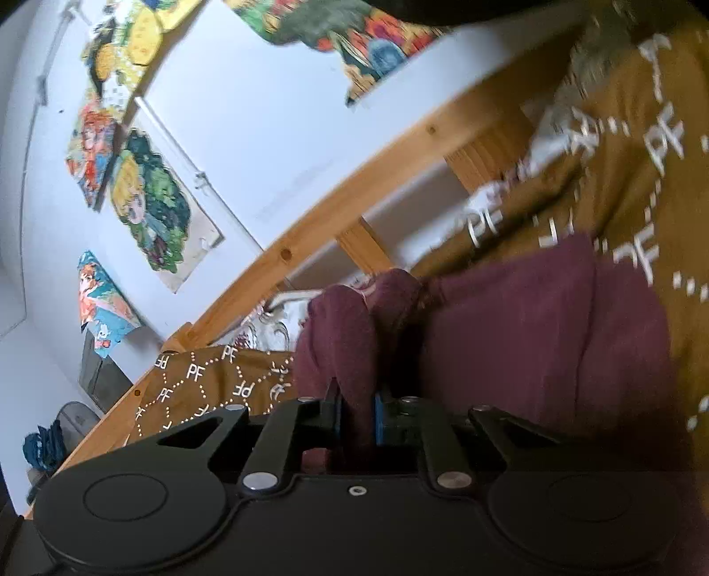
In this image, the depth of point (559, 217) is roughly 17.3cm.
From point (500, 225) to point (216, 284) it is 62.7cm.
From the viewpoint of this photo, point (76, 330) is 113.6cm away.
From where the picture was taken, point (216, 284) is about 67.8cm away.
